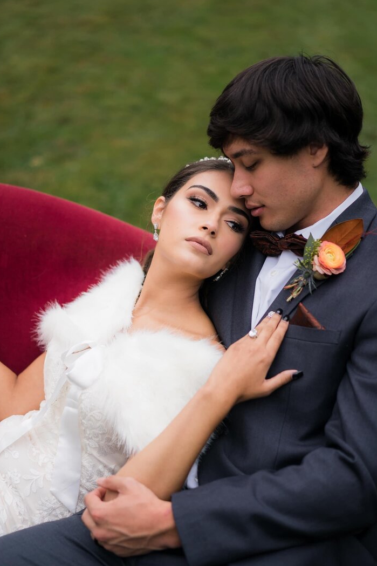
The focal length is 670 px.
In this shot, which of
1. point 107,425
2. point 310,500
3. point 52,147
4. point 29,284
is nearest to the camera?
point 310,500

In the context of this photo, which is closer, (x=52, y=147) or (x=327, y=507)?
(x=327, y=507)

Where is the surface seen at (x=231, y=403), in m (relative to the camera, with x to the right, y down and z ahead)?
(0.15, 0.41, 2.29)

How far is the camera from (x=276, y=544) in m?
2.11

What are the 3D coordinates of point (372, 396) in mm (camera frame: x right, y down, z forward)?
(587, 360, 2143)

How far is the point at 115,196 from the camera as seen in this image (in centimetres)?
613

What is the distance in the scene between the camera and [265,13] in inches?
361

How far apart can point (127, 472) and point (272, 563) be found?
21.8 inches

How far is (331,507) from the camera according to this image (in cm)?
208

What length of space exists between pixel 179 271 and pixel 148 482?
0.91 m

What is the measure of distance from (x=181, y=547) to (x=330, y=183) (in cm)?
143

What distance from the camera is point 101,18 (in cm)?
891

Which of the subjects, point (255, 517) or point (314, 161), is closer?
point (255, 517)

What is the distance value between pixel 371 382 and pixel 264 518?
0.55 meters

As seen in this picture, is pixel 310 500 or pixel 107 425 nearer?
pixel 310 500

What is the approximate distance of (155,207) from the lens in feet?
10.2

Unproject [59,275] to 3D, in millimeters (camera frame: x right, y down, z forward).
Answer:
(-640, -37, 3323)

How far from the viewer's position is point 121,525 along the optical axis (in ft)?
7.11

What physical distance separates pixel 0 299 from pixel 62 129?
417cm

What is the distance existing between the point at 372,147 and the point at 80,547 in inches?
222

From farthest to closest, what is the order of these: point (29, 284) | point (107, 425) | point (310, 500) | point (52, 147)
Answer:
point (52, 147) > point (29, 284) > point (107, 425) > point (310, 500)

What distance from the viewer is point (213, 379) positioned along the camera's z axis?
232 cm

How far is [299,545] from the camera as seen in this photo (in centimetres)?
214
